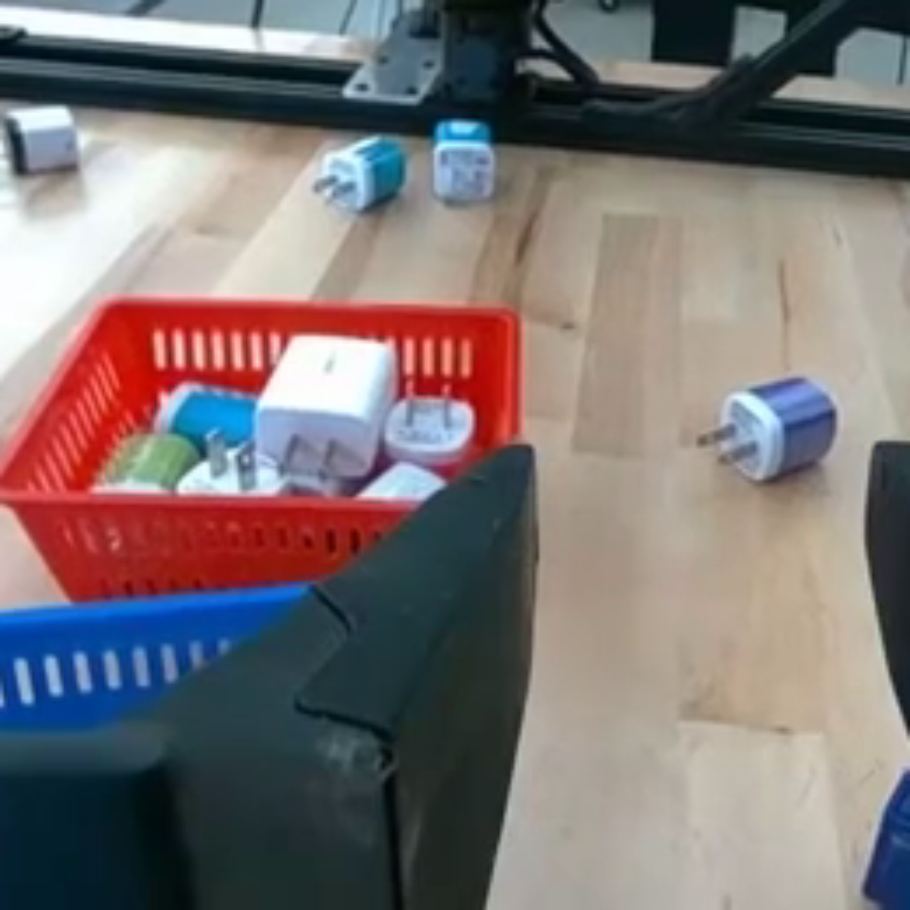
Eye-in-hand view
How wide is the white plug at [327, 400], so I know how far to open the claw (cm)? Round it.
The white plug at [327, 400]: about 4 centimeters.
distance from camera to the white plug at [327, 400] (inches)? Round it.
15 inches, roughly.
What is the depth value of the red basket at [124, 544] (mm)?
Approximately 339 millimeters.
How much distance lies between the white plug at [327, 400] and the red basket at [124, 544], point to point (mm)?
Looks like 75 millimeters.
